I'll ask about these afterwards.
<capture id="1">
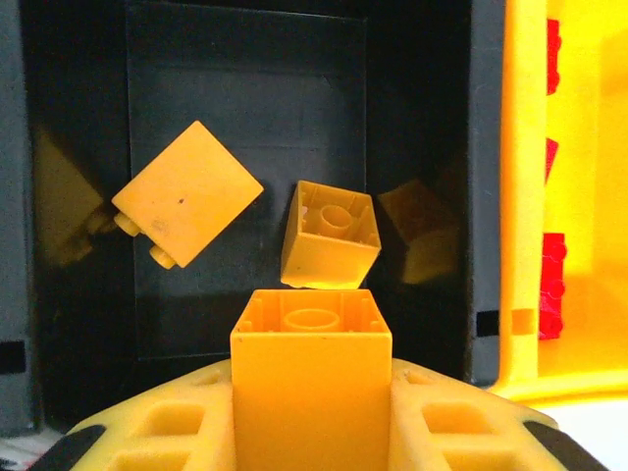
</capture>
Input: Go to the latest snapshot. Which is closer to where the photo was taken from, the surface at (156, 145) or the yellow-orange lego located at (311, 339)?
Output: yellow-orange lego located at (311, 339)
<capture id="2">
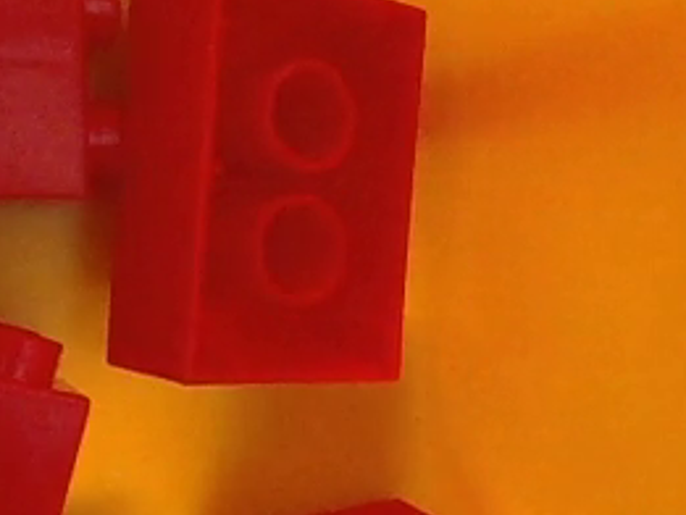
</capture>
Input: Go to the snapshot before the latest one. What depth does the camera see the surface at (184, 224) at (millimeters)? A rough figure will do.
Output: 127
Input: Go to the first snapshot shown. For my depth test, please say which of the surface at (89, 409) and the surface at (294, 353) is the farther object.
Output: surface at (89, 409)
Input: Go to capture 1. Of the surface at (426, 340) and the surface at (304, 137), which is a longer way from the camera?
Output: surface at (304, 137)
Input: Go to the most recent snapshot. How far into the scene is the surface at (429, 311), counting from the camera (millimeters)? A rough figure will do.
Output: 155
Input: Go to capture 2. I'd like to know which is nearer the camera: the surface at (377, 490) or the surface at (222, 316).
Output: surface at (222, 316)
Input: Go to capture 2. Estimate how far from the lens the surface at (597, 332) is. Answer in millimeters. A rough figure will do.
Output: 119
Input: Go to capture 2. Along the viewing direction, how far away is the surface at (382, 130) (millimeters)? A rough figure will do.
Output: 124
